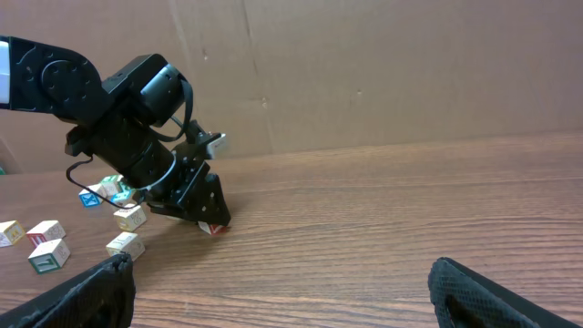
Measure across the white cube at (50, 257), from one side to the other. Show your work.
Real size ≈ 4.2 cm
Opposite edges: (43, 242), (56, 268)
Size in the image = sqrt((56 - 43)^2 + (268 - 242)^2) = 29 px
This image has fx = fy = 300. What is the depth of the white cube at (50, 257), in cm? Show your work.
Depth = focal length * real size / size in the image = 300 * 4.2 / 29 = 43.4 cm
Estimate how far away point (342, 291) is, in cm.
30.1
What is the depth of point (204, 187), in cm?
37.1
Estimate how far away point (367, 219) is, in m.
0.40
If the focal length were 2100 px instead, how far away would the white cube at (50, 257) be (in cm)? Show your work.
Depth = focal length * real size / size in the image = 2100 * 4.2 / 29 = 304.1 cm
